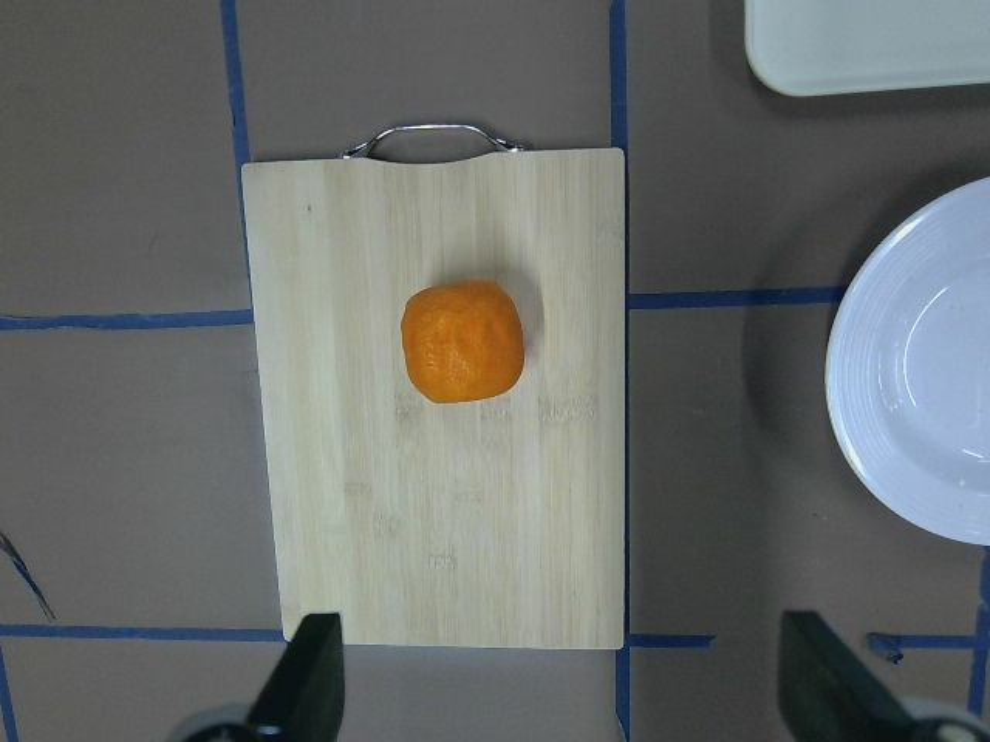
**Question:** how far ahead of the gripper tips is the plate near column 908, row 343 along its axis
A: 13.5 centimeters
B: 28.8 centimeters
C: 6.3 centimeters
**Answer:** B

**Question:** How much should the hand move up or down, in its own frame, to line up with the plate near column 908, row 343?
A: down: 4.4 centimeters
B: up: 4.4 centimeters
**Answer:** B

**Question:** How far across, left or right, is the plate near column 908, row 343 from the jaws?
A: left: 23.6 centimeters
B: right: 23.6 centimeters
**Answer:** B

